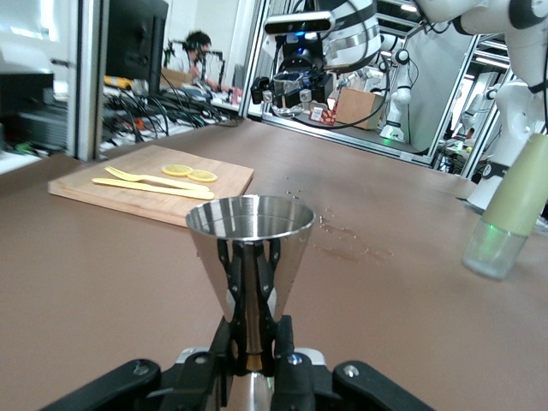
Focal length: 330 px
Depth check: is point column 507, row 217 in front of point column 416, row 291 from the camera's point of view? True or false? -> false
Depth check: is point column 327, row 201 in front of point column 271, row 148 from the camera's point of view? True or false? -> true
Depth check: is point column 33, row 70 in front of point column 152, row 337 from the camera's point of view? True or false? -> false
Compute the depth of point column 229, row 277 in camera coordinates. Answer in centimetres. -> About 10.8 cm from the camera.
